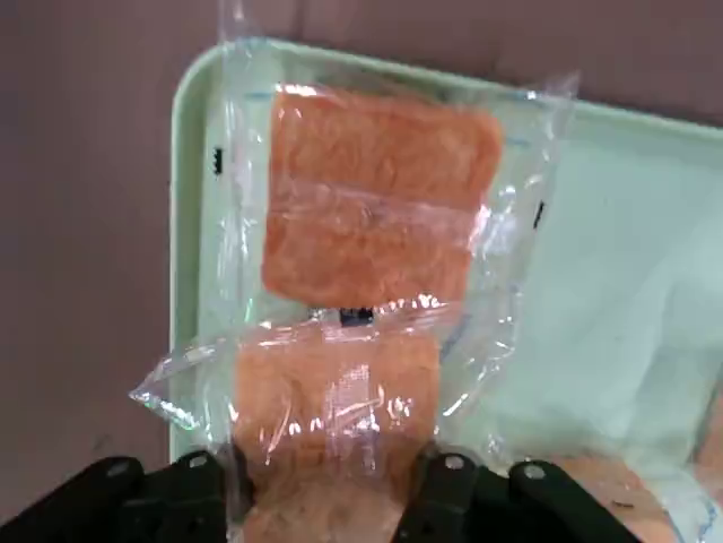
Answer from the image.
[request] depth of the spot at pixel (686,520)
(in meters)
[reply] Looks like 0.254 m.
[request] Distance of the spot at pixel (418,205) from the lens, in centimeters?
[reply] Close to 14.0 cm.
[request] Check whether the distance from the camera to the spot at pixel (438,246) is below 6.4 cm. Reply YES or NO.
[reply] NO.
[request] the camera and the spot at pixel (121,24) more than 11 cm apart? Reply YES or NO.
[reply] YES.
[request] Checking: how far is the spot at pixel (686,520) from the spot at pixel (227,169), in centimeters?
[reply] Just about 31.6 cm.
